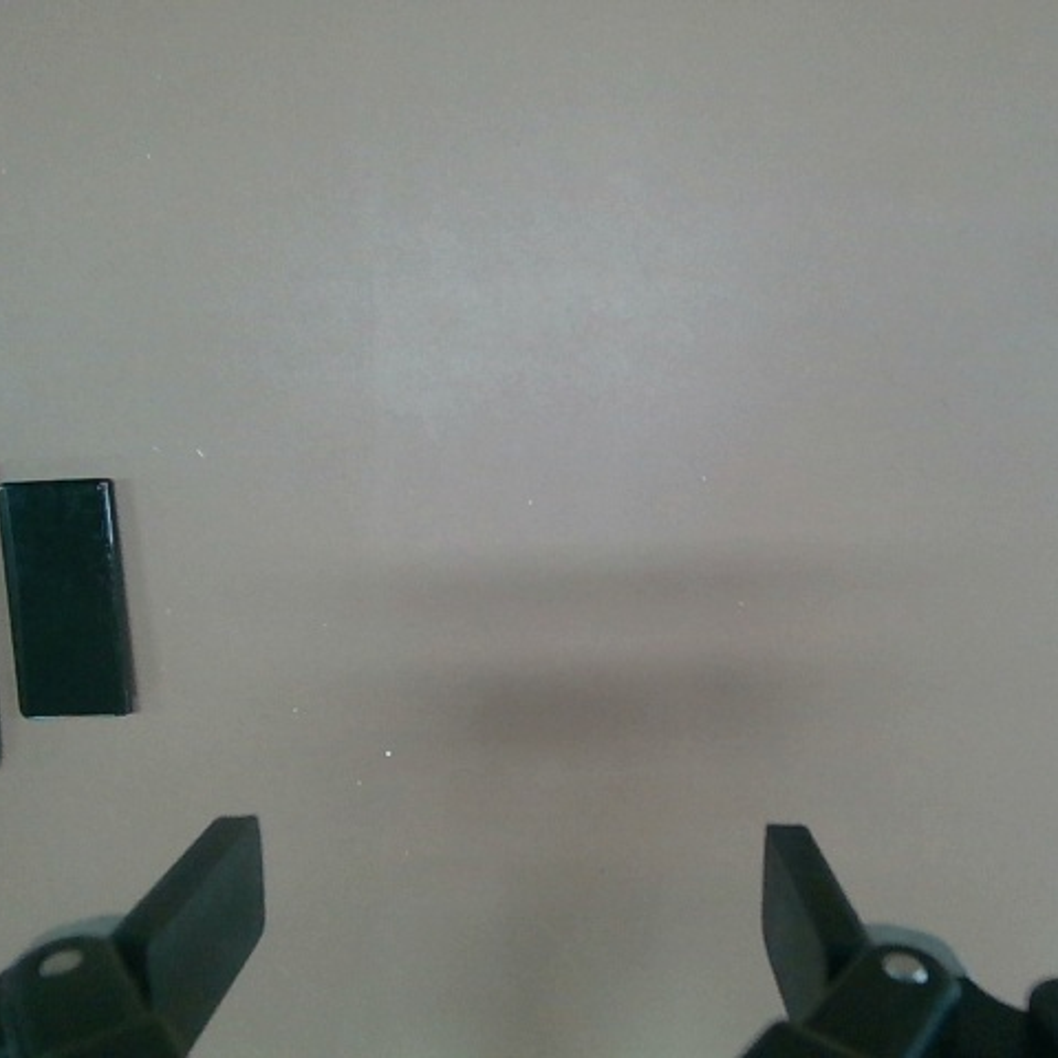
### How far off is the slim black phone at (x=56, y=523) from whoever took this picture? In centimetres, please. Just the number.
55.2

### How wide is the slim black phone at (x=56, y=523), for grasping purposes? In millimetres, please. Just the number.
75

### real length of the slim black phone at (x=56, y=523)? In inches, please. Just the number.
6.2

